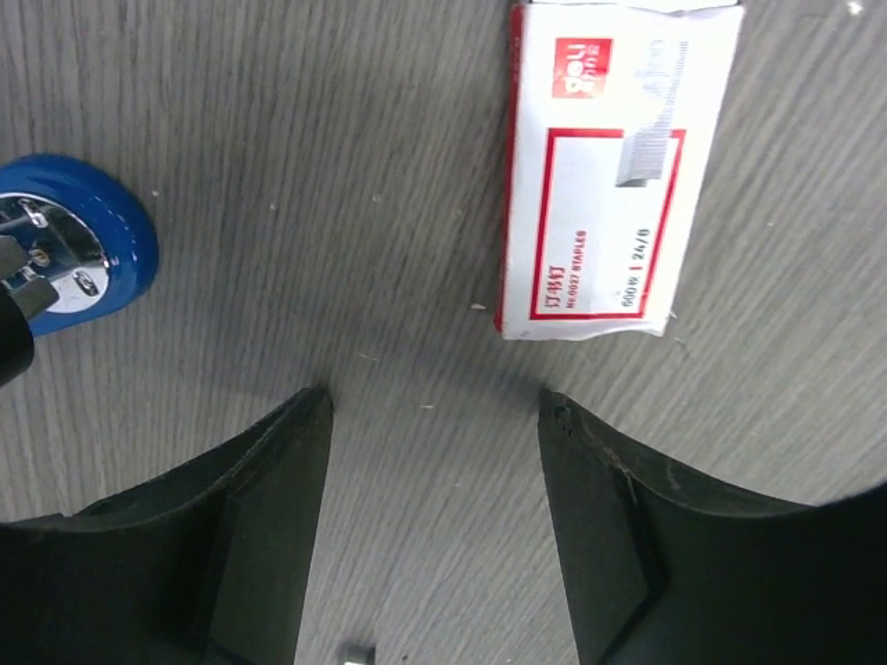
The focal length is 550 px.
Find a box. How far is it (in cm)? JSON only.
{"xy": [620, 82], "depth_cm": 9.8}
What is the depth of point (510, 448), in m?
0.16
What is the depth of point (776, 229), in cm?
12.6
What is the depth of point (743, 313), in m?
0.14
